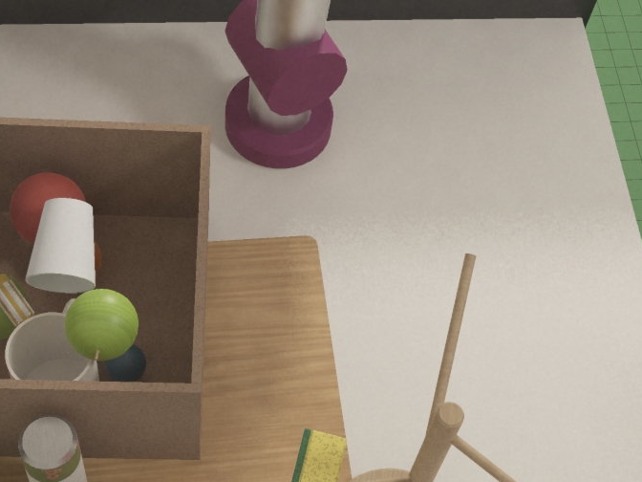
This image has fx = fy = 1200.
### what depth is the cup near (64, 248) at
a. 0.77 meters
b. 1.75 meters
c. 2.65 meters
d. 1.16 meters
d

### what depth is the screwdriver near (6, 293) at
a. 1.20 meters
b. 0.64 meters
c. 4.27 meters
d. 2.27 meters
a

### what depth is the ball near (127, 365) at
a. 0.81 meters
b. 2.81 meters
c. 1.23 meters
d. 1.86 meters
c

### what depth is the spot at pixel (267, 186) at
a. 0.62 meters
b. 1.41 meters
c. 0.41 meters
d. 0.94 meters
b

### what depth is the spot at pixel (45, 362) at
a. 2.44 meters
b. 4.73 meters
c. 9.15 meters
d. 1.26 meters
d

### what depth is the spot at pixel (30, 426) at
a. 1.09 meters
b. 0.76 meters
a

### From where this photo was taken, how far away is the spot at pixel (132, 184)?
a. 2.05 meters
b. 1.31 meters
b

### I want to know how far the screwdriver near (6, 293) is from the spot at pixel (45, 362).
a. 0.10 meters
b. 0.15 meters
a

